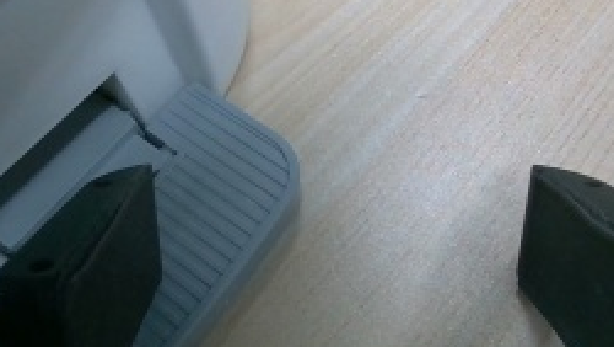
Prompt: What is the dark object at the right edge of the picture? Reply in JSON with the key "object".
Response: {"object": "gripper finger"}

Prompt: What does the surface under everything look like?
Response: It is pale and wood-like with fine streaks of grain.

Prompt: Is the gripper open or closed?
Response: It is open.

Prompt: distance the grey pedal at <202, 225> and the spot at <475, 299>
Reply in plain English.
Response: I get 6.0 cm.

